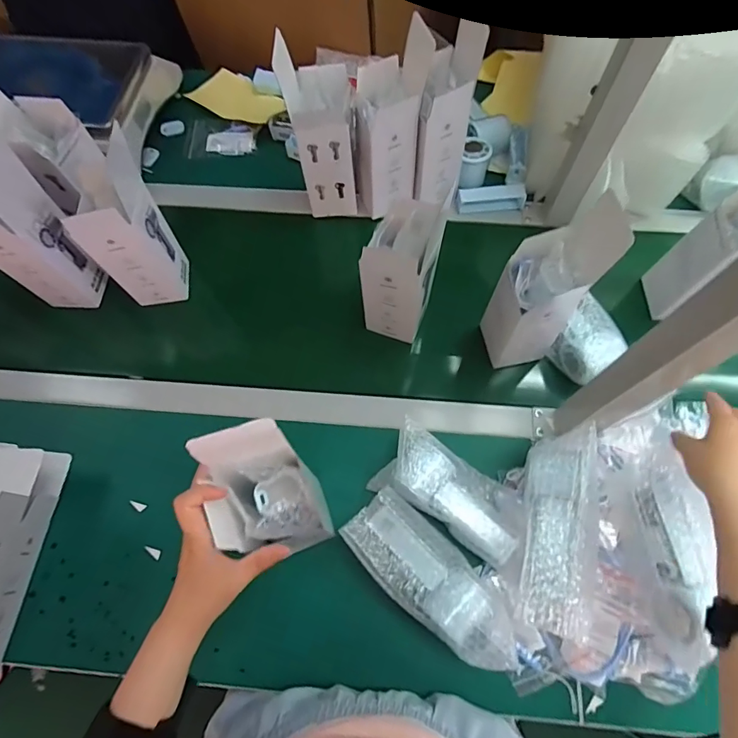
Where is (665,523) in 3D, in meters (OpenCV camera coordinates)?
(0.302, 0.158, 0.456)

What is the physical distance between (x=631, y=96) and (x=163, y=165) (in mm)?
696

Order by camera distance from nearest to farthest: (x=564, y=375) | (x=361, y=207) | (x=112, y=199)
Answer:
(x=112, y=199)
(x=564, y=375)
(x=361, y=207)

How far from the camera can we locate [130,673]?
34.7cm

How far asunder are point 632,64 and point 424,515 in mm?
539

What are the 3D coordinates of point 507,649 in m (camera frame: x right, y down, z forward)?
(0.132, 0.268, 0.428)

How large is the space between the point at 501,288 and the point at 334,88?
0.33 meters

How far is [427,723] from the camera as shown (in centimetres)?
40.2

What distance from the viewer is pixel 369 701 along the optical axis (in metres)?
0.41

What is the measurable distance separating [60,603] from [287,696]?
0.960 ft

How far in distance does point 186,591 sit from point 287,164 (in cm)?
65.9

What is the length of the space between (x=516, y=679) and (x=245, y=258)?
3.141 feet

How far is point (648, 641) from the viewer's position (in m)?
0.47

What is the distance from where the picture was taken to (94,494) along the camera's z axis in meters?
0.56

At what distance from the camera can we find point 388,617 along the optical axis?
0.53m

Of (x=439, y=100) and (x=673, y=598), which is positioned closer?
(x=673, y=598)

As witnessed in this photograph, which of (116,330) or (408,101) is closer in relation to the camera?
(408,101)

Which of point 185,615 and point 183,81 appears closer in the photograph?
point 185,615

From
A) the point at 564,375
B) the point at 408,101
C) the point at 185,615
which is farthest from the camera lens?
the point at 564,375

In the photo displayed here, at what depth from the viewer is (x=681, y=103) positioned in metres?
0.53

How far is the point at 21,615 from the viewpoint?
1.666 ft

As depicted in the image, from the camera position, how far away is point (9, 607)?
48.6cm

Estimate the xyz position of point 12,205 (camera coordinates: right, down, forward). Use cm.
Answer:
(-40.2, -18.4, 50.5)
